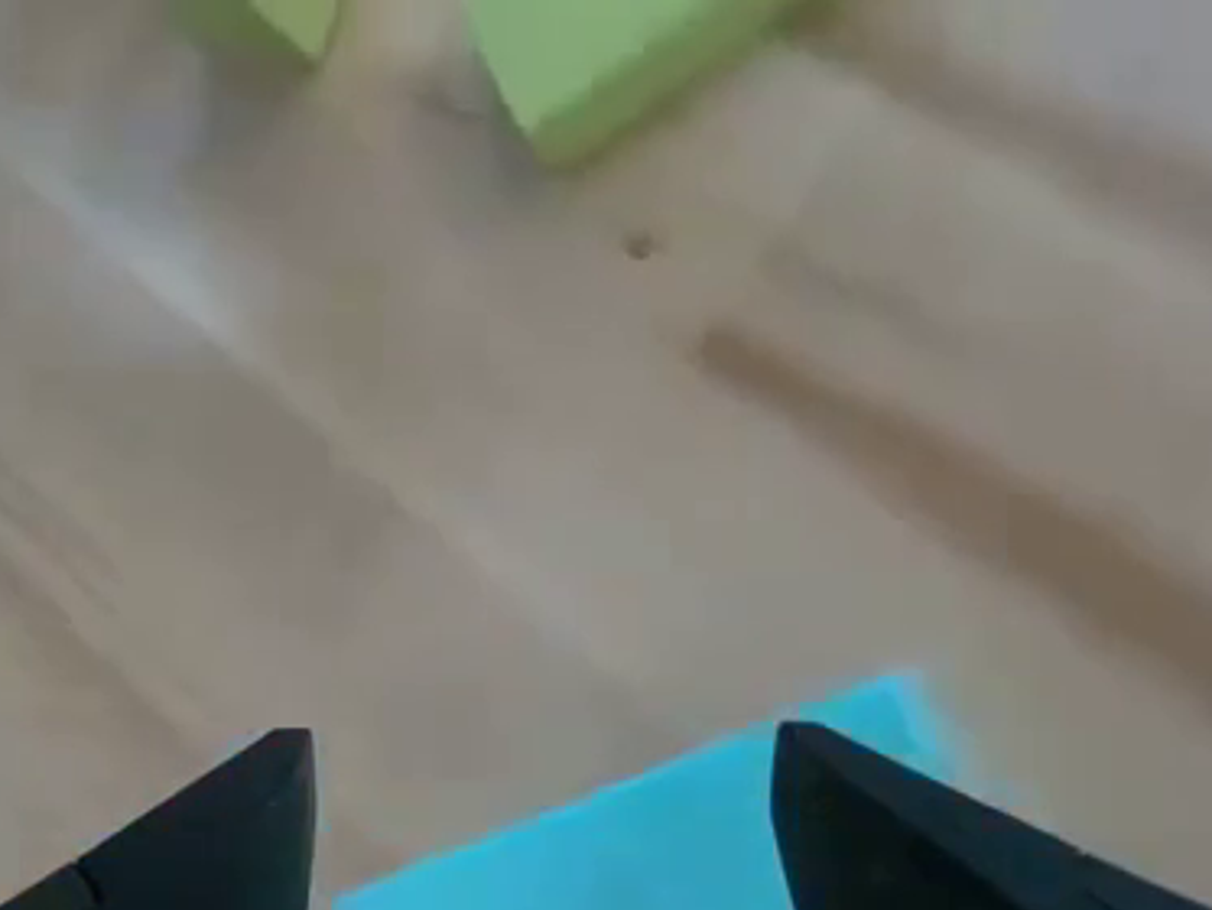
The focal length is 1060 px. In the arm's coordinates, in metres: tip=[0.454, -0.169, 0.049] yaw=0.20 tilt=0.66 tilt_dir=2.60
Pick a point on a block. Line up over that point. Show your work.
Block: pixel (648, 875)
Spot straight below the gripper: (673, 743)
Gap right in the image ≈ -0.003 m
Gap up in the image ≈ -0.018 m
Image right, in the arm's axes = (cos(yaw), sin(yaw)) = (cos(0.20), sin(0.20)) = (0.980, 0.199)
Image up, in the arm's axes = (-sin(yaw), cos(yaw)) = (-0.199, 0.980)
Move = gap right * image right + gap up * image up = -0.003 * (0.980, 0.199) + (-0.018) * (-0.199, 0.980) = (0.001, -0.018) m
Goal = tip + move = (0.454, -0.169) + (0.001, -0.018) = (0.455, -0.187) m
Length of the move = sqrt(0.001^2 + (-0.018)^2) = 0.018 m
Lined up already (within 0.02 m)? 0.018 < 0.02, so yes
